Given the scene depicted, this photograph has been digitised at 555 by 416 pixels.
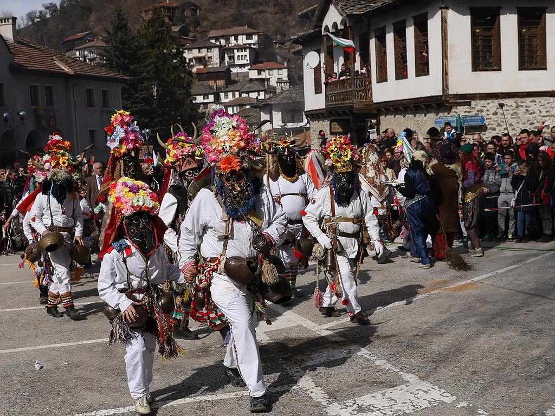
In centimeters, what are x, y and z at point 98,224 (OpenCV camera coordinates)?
(-366, 34, 1267)

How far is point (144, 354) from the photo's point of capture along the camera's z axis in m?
5.32

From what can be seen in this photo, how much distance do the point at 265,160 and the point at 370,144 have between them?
4.43 metres

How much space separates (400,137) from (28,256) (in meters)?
7.42

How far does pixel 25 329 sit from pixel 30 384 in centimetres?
252

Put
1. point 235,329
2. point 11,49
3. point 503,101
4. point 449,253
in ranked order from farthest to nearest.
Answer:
point 11,49 → point 503,101 → point 449,253 → point 235,329

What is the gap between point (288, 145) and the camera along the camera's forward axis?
9953mm

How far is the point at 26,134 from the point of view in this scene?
1480 inches

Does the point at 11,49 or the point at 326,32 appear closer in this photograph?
the point at 326,32

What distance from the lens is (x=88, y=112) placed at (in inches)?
1732

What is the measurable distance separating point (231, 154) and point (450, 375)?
2.86 m

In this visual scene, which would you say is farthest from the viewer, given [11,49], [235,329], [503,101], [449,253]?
[11,49]

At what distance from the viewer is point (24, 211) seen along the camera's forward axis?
9.48 m

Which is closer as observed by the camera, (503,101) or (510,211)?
(510,211)

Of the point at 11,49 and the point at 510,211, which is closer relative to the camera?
the point at 510,211

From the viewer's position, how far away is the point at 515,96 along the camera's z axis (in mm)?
21531

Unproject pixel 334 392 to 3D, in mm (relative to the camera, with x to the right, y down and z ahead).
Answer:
(511, 1651, 5523)

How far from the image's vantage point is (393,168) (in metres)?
14.3

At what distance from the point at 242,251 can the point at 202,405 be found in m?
1.39

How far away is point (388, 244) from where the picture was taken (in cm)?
1408

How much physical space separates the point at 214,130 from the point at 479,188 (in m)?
8.04

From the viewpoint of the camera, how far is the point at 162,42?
60219mm

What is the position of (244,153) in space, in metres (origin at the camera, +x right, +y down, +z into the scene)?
(-0.30, -0.50, 5.68)
